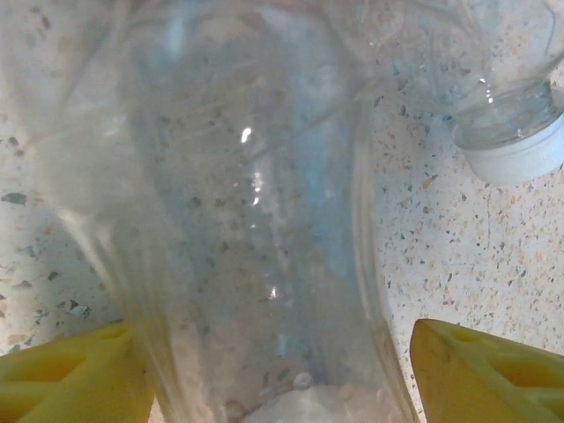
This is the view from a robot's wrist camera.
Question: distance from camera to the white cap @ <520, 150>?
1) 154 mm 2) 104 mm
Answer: 2

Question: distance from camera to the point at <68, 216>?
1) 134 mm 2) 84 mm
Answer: 2

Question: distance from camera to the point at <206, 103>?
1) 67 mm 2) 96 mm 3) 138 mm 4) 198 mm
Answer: 2

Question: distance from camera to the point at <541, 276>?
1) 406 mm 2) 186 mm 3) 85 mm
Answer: 2

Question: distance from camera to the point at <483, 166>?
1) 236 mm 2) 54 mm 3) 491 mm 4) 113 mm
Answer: 4

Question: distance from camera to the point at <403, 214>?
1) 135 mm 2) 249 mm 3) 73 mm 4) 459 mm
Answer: 1

